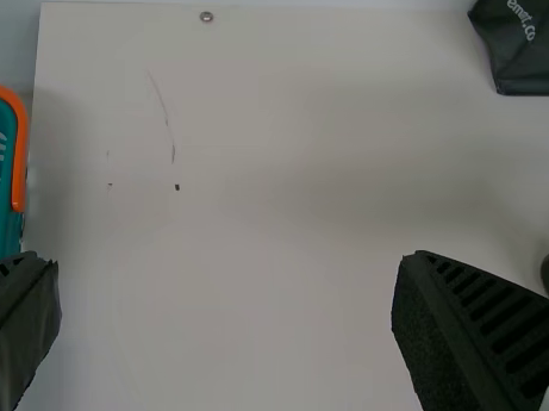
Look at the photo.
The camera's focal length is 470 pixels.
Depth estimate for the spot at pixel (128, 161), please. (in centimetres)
41.7 cm
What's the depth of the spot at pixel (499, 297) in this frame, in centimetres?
9.2 cm
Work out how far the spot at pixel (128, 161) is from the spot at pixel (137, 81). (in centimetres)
9.0 cm
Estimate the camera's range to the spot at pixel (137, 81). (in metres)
0.456 m
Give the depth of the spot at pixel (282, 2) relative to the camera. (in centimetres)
52.8 cm
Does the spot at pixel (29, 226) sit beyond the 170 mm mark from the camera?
yes
